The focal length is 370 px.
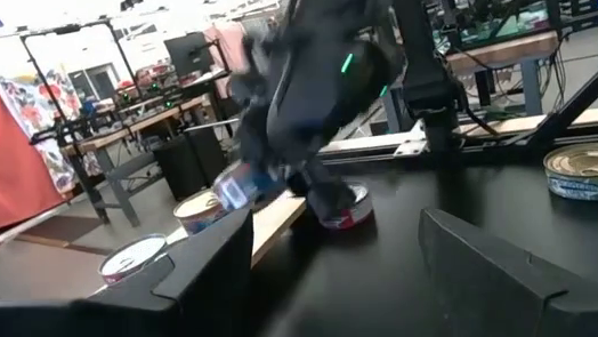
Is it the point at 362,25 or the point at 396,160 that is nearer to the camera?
the point at 362,25

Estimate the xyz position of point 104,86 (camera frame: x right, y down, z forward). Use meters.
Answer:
(-2.314, -0.981, 4.414)

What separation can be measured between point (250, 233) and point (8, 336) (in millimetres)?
67

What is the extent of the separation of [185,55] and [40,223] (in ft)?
8.720

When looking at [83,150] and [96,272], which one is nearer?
[96,272]

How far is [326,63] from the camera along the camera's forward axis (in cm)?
25.2

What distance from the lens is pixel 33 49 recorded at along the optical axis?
4.138 m

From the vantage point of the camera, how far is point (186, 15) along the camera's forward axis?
5.026 metres

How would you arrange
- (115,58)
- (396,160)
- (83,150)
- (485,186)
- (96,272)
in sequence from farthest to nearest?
(115,58) → (83,150) → (96,272) → (396,160) → (485,186)

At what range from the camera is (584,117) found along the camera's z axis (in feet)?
1.840

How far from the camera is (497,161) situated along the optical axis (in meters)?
0.563

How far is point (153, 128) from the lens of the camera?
157.15 inches

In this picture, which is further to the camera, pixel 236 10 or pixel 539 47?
pixel 236 10

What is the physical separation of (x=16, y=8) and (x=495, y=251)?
216.49 inches

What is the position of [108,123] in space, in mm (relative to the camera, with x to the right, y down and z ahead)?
(-1930, -455, 3781)

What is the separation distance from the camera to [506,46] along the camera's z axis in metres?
1.265

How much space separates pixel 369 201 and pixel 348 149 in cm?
26.8

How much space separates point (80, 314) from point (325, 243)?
19.02 inches

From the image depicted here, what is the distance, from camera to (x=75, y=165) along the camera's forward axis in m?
3.687

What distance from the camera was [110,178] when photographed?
3.542 meters

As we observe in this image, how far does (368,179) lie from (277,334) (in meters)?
0.346

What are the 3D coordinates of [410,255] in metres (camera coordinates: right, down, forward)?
(0.129, 0.100, 0.425)

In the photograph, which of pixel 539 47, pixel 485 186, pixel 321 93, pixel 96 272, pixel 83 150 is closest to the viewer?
pixel 321 93
